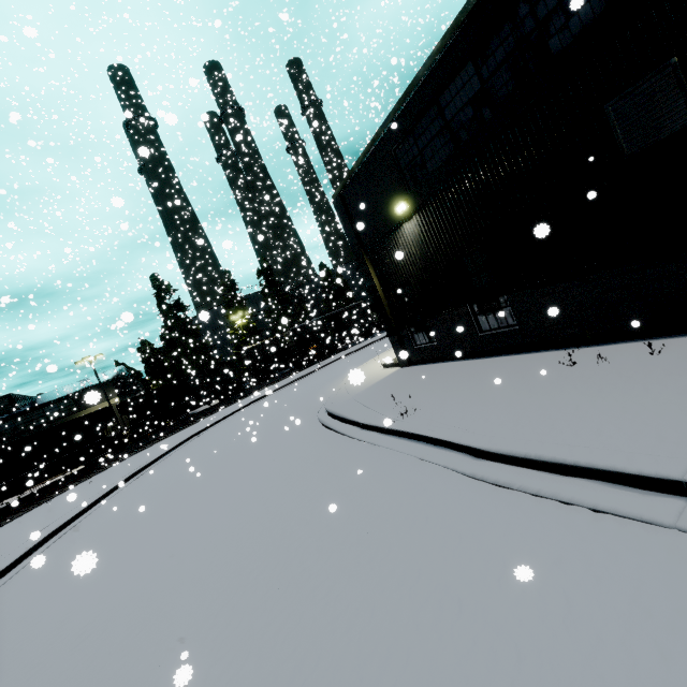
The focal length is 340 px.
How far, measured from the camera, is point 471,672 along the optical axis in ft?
8.64

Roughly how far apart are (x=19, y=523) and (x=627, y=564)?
23122mm

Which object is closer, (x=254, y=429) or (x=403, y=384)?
(x=403, y=384)

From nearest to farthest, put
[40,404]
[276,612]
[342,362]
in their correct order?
1. [276,612]
2. [342,362]
3. [40,404]

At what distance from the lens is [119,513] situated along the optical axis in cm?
1151

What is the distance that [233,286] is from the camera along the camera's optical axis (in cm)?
4653

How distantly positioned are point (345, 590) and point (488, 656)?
176cm

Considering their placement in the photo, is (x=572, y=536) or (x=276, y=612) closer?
(x=572, y=536)

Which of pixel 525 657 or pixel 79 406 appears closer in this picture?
pixel 525 657

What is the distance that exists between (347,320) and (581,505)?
40212 mm

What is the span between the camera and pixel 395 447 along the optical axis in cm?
724

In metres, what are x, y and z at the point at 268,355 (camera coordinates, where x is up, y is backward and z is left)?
(-1.54, -42.81, 9.30)

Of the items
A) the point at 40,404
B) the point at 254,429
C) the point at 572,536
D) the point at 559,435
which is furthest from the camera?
the point at 40,404

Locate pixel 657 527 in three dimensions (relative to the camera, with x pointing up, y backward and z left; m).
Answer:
(-1.69, -3.15, -2.88)

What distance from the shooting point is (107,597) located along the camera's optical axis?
6.18 metres

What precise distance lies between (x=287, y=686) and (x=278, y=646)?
48 centimetres

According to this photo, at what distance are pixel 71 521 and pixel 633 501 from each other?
55.2 feet

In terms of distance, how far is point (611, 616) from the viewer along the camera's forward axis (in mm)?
2602

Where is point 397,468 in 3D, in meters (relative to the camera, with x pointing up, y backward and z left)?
(-2.35, -6.44, -1.02)

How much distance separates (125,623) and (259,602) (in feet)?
8.24

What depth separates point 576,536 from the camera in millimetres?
3424

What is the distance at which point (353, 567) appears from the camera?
4305mm

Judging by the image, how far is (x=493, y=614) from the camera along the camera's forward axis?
301 cm
